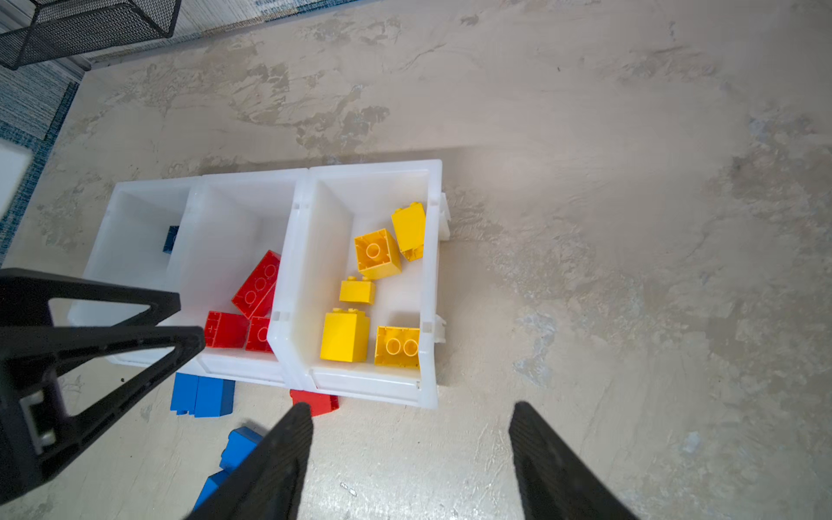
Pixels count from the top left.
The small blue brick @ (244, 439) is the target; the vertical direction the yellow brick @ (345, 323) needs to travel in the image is down.
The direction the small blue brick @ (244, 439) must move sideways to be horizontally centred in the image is right.
